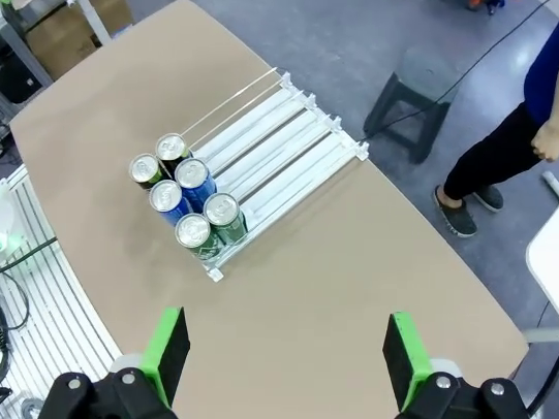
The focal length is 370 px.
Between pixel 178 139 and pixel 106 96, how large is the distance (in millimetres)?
342

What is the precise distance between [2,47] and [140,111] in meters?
1.91

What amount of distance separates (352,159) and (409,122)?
1.16 meters

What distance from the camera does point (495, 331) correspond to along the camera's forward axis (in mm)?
596

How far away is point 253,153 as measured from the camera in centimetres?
72.3

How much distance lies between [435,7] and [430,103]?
1.20m

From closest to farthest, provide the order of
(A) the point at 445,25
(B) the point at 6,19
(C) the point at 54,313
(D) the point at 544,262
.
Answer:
(D) the point at 544,262
(C) the point at 54,313
(B) the point at 6,19
(A) the point at 445,25

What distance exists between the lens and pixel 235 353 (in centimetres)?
60.7

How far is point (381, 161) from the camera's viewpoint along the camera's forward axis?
1684mm

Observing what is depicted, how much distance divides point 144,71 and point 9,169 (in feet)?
5.06

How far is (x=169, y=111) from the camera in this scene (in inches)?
30.29

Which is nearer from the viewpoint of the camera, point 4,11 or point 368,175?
point 368,175

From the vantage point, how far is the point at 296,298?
63.4cm

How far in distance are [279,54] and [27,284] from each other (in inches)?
63.73

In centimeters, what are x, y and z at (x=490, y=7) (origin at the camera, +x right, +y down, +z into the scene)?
(140.3, -135.8, 195.4)

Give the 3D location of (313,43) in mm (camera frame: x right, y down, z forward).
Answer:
(184, -903, 1894)

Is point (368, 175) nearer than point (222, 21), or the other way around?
point (368, 175)

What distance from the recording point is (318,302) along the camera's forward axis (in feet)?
2.07

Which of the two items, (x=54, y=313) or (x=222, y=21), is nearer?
(x=54, y=313)

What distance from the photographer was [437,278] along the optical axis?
635mm

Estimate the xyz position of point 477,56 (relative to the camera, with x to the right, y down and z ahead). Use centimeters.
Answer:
(117.9, -92.0, 187.8)

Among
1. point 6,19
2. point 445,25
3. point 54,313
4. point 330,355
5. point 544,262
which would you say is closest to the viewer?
point 330,355

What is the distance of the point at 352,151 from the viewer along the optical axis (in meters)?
0.71
